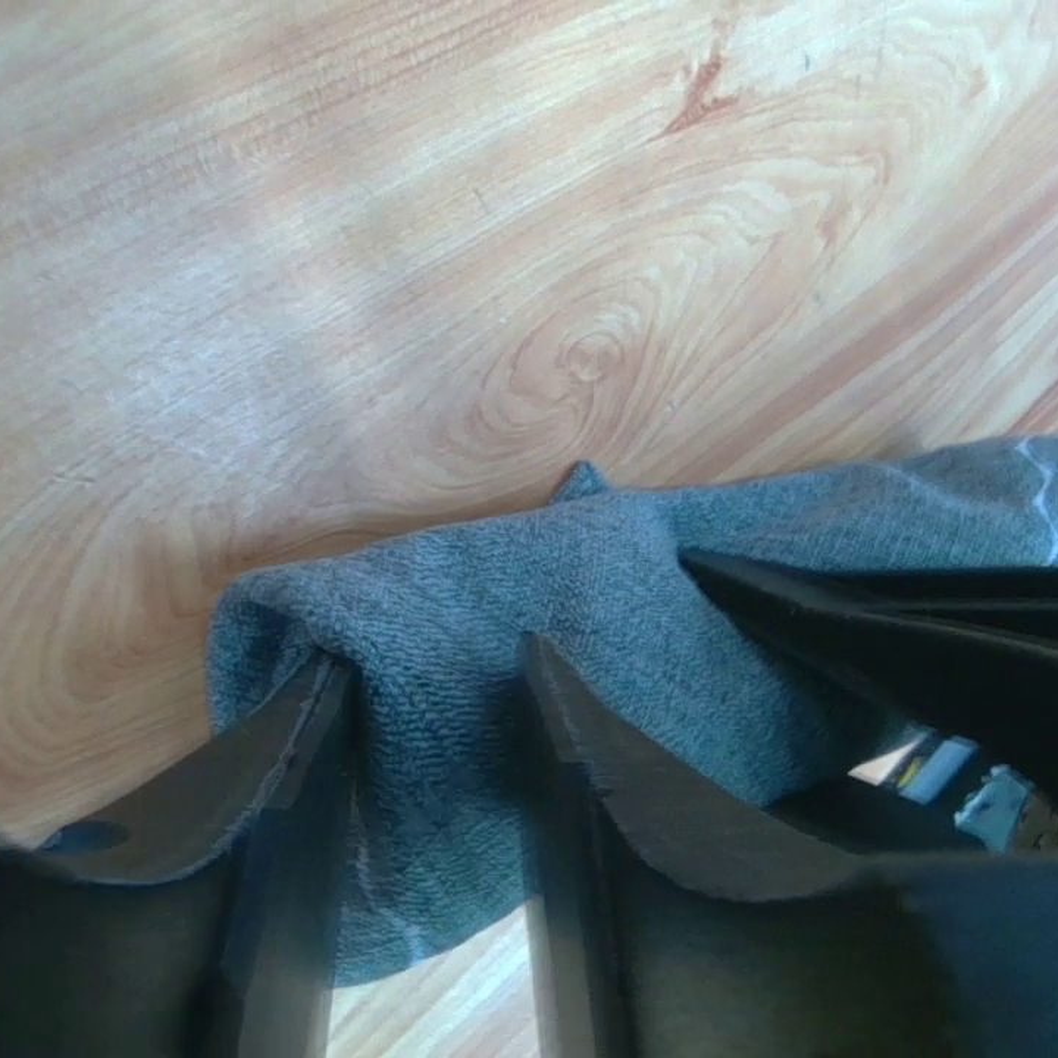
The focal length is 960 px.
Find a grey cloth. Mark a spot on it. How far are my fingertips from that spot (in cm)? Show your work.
Where the fingertips would meet: at (437, 660), depth ≈ 14.9 cm
Grey cloth: at (419, 607), depth ≈ 14.7 cm
Ahead = object depth - fingertip depth = 14.7 - 14.9 = -0.2 cm
Right of the fingertips ≈ -0.3 cm
Down from the fingertips ≈ -0.8 cm
Straight-line distance = sqrt(ahead^2 + right^2 + down^2) = sqrt((-0.2)^2 + (-0.3)^2 + (-0.8)^2) = 0.9 cm
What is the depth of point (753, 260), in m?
0.222
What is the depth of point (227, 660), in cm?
15.2
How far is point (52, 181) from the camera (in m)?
0.139
